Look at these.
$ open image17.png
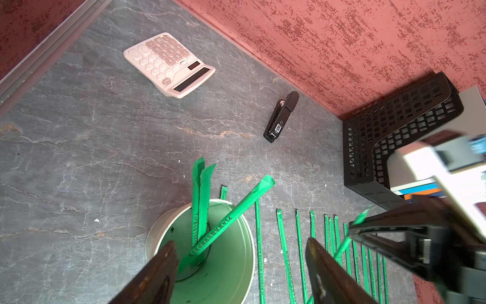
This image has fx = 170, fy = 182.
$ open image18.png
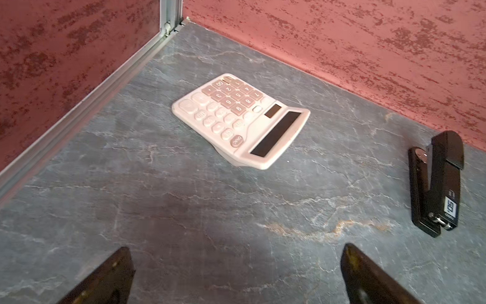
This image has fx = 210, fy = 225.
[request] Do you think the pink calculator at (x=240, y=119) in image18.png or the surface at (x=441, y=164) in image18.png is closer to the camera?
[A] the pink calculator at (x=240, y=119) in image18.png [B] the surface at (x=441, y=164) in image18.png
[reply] A
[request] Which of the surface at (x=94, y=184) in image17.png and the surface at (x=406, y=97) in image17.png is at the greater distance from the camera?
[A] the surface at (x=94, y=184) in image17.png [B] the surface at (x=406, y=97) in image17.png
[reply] B
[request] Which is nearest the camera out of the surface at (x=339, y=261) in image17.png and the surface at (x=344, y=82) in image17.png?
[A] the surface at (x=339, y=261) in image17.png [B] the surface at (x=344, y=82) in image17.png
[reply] A
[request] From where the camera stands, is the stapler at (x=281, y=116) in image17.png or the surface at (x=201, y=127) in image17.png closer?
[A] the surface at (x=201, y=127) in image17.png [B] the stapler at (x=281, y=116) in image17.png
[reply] A
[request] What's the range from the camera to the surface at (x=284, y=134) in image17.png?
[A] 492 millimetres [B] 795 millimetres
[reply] A
